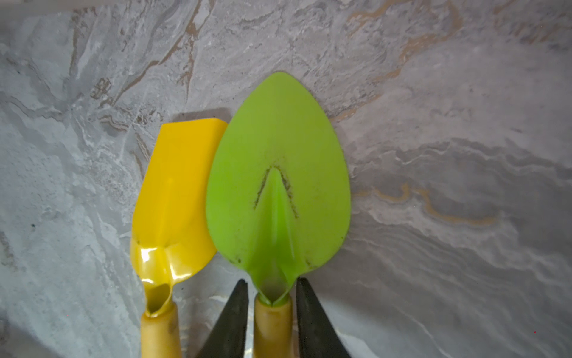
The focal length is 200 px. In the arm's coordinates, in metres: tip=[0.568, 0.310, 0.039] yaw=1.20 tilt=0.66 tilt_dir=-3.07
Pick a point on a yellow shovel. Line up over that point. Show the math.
Yellow shovel: pixel (179, 185)
Spot straight below the gripper: (275, 290)
Offset right in the picture ≈ -0.053 m
Offset up in the picture ≈ 0.047 m
Picture right, in the arm's axes = (cos(yaw), sin(yaw)) = (cos(1.20), sin(1.20)) = (0.362, 0.932)
Picture up, in the arm's axes = (-sin(yaw), cos(yaw)) = (-0.932, 0.362)
Move = offset right × picture right + offset up × picture up = -0.053 × (0.362, 0.932) + 0.047 × (-0.932, 0.362) = (-0.063, -0.032) m
New position = tip + move = (0.568, 0.310) + (-0.063, -0.032) = (0.505, 0.278) m
Length of the move = √((-0.063)² + (-0.032)²) = 0.071 m
Already lined up (within 0.02 m)? 0.071 ≥ 0.02, so no
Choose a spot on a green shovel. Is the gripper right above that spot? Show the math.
Green shovel: pixel (278, 174)
Spot straight below the gripper: (275, 290)
Offset right in the picture ≈ 0.004 m
Offset up in the picture ≈ 0.051 m
Picture right, in the arm's axes = (cos(yaw), sin(yaw)) = (cos(1.20), sin(1.20)) = (0.362, 0.932)
Picture up, in the arm's axes = (-sin(yaw), cos(yaw)) = (-0.932, 0.362)
Move = offset right × picture right + offset up × picture up = 0.004 × (0.362, 0.932) + 0.051 × (-0.932, 0.362) = (-0.046, 0.022) m
New position = tip + move = (0.568, 0.310) + (-0.046, 0.022) = (0.522, 0.332) m
Length of the move = √((-0.046)² + 0.022²) = 0.051 m
Lined up (within 0.02 m)? 0.051 ≥ 0.02, so no
